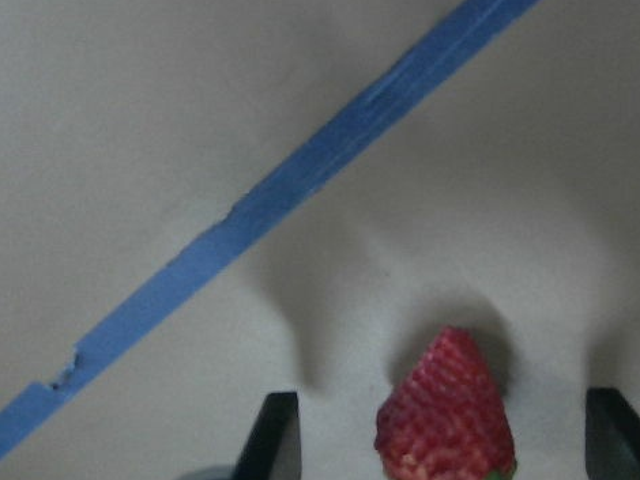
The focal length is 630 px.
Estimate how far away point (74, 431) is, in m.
0.17
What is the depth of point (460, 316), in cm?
15.1
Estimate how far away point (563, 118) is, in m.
0.14
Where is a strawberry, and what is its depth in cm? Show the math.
Location: (443, 434)
Opposite edges: (378, 452), (503, 405)
Span in the image = √((503 - 378)² + (452 - 405)²) = 134 px
True span ≈ 2.9 cm
Distance from the camera = focal length × true span / span in the image = 630 × 2.9 / 134 = 13.6 cm
